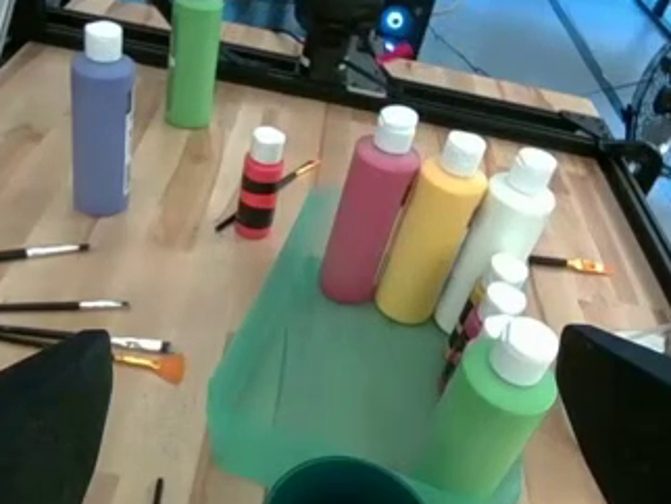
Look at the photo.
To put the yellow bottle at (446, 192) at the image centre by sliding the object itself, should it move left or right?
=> left
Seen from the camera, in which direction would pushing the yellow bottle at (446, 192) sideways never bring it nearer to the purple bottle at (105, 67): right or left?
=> right
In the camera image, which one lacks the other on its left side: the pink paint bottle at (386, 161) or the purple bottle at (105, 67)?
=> the purple bottle
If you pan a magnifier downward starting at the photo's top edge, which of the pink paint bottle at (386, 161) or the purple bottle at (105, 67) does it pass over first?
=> the purple bottle
